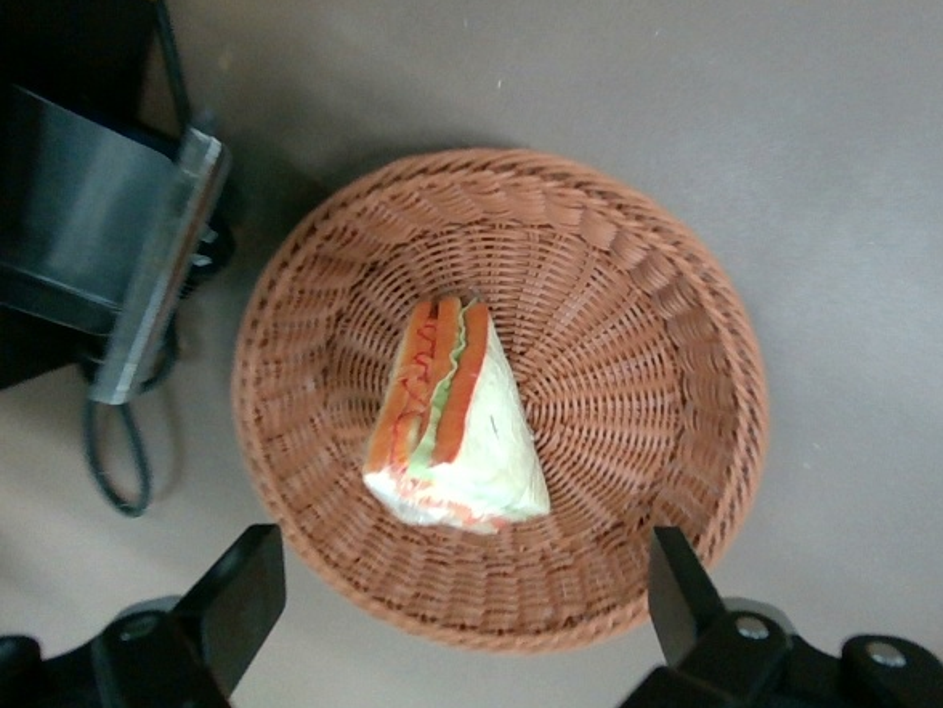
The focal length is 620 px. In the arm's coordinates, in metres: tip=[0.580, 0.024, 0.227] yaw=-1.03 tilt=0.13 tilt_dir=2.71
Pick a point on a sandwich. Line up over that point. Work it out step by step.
Sandwich: pixel (457, 426)
Spot straight below the gripper: (532, 342)
Gap right in the picture: about -0.024 m
Gap up in the picture: about -0.013 m
Picture right, in the arm's axes = (cos(yaw), sin(yaw)) = (cos(-1.03), sin(-1.03)) = (0.515, -0.857)
Picture up, in the arm's axes = (-sin(yaw), cos(yaw)) = (0.857, 0.515)
Move = gap right * picture right + gap up * picture up = -0.024 * (0.515, -0.857) + (-0.013) * (0.857, 0.515) = (-0.024, 0.014) m
Target = tip + move = (0.580, 0.024) + (-0.024, 0.014) = (0.556, 0.038) m
Length of the move = sqrt((-0.024)^2 + 0.014^2) = 0.028 m
Lined up before moving (within 0.02 m)? 0.028 >= 0.02, so no
